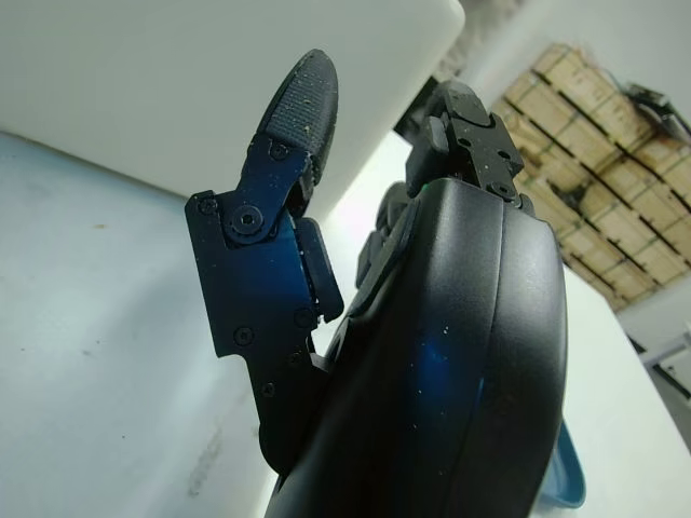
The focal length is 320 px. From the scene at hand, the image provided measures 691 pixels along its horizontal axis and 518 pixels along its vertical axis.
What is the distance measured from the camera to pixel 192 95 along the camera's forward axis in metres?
0.178

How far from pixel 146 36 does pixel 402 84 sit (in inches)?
5.04

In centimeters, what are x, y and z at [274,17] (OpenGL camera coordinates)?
(-2.7, 10.9, -14.9)

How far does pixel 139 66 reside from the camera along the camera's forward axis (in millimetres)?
166

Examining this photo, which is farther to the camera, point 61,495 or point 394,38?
point 394,38

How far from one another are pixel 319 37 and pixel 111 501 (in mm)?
220

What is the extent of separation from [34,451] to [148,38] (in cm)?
18.9

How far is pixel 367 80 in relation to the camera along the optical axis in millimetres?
166

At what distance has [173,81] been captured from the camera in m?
0.172

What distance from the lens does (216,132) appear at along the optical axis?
194 mm

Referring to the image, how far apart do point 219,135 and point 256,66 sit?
4.8 cm

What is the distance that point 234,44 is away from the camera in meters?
0.159

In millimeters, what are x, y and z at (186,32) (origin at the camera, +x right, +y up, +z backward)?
(-71, 106, -155)

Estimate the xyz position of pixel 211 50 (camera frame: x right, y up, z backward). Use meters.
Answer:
(-0.061, 0.101, -0.161)

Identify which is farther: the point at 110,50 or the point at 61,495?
the point at 110,50

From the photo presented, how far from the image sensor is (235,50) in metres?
0.161

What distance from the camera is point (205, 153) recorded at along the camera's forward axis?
20.5cm

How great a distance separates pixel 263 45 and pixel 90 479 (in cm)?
20.6

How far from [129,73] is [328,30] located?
0.351ft

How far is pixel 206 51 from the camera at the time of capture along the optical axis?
0.161 meters
